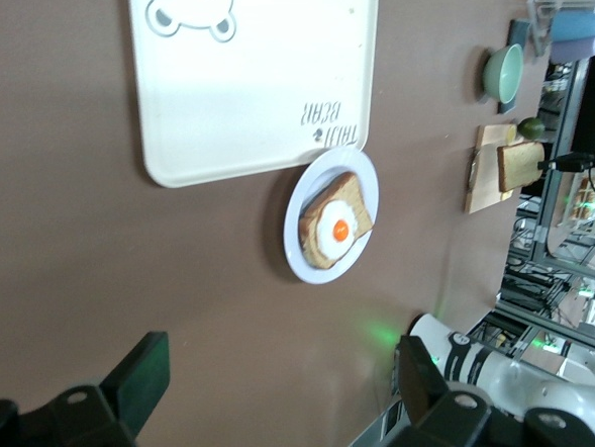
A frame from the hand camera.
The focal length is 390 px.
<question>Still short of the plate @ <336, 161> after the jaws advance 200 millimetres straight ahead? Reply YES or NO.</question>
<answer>YES.</answer>
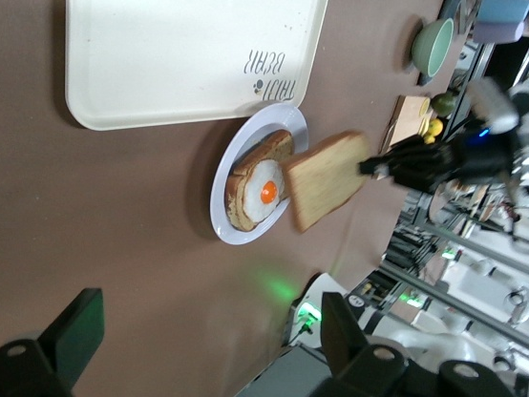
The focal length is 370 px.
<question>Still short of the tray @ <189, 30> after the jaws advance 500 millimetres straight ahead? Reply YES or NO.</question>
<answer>NO.</answer>
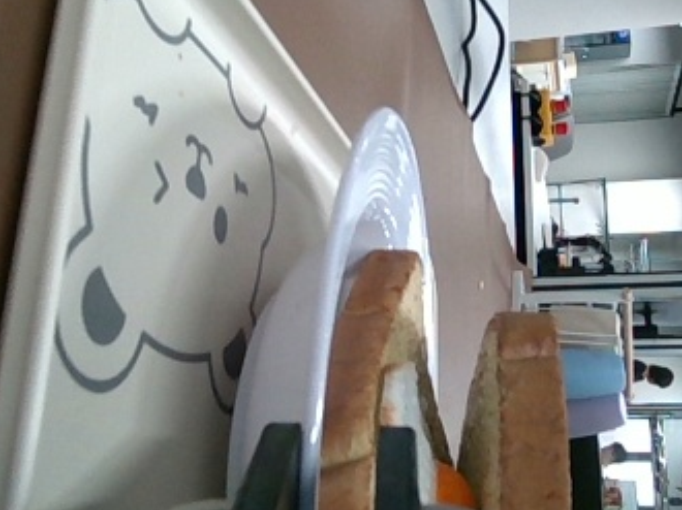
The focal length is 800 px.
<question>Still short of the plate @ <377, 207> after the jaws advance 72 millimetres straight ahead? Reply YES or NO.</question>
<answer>YES.</answer>
